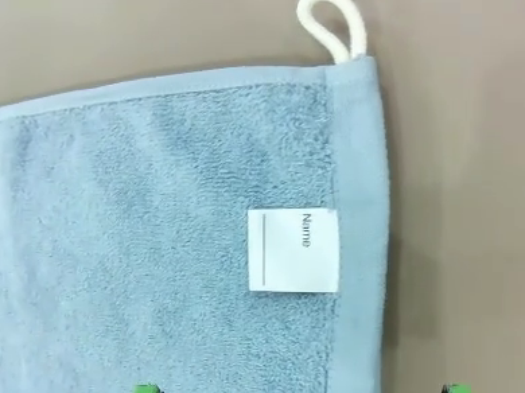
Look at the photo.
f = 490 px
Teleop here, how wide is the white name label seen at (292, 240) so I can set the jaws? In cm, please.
3.5
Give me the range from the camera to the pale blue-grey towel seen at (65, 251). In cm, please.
22.2
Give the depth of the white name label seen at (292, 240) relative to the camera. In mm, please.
185
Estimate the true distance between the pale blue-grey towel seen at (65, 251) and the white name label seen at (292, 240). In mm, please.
117
